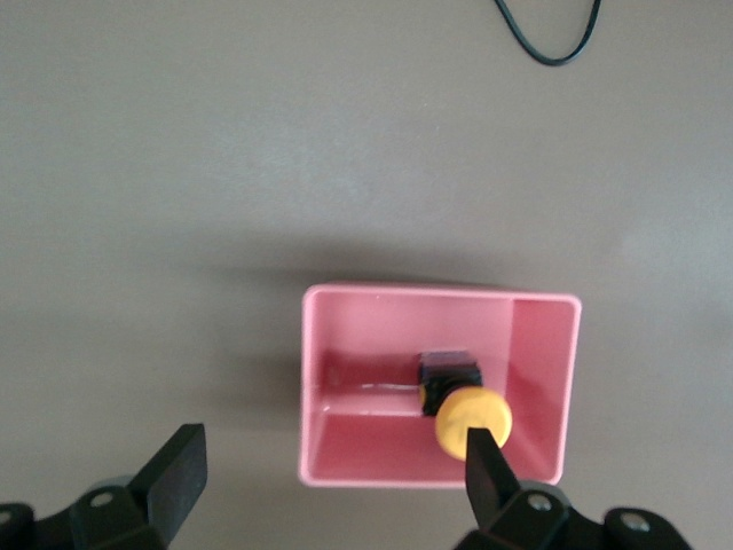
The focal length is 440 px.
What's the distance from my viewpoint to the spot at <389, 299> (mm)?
291 mm
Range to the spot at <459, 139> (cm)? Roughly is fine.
28 cm
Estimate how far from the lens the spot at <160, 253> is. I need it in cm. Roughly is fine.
28 cm
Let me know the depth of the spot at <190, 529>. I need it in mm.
306 mm
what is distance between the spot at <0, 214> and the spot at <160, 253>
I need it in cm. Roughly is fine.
10 cm
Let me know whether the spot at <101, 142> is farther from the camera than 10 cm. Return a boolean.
True
